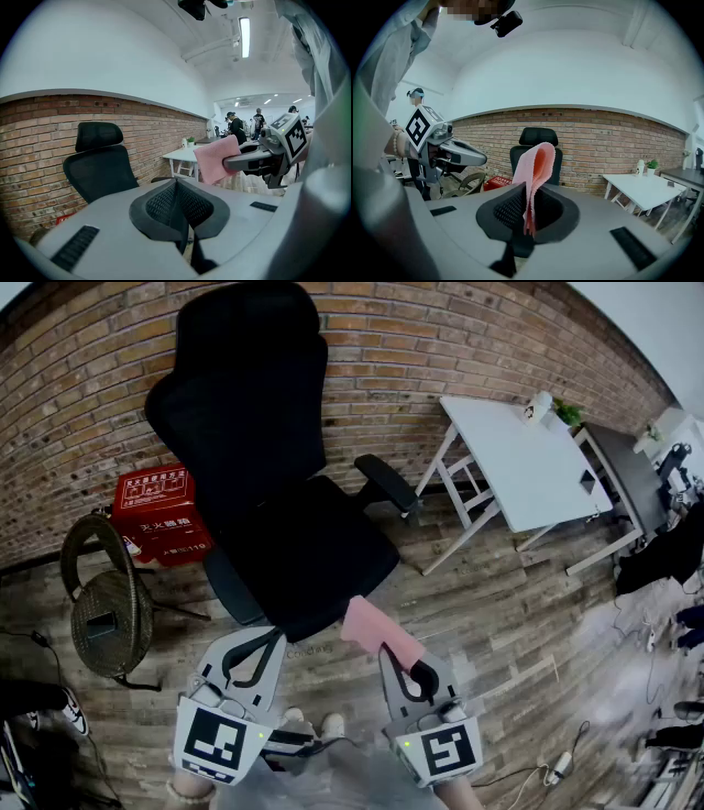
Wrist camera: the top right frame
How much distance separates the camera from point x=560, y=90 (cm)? It's about 74.0cm away.
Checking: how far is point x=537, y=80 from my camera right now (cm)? That's 80.2cm.
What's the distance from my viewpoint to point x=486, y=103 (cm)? I'd estimate 104.1cm.
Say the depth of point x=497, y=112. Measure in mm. The camera is 1163mm from point x=497, y=112.
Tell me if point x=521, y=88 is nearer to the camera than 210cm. yes
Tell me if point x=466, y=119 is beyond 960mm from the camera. yes
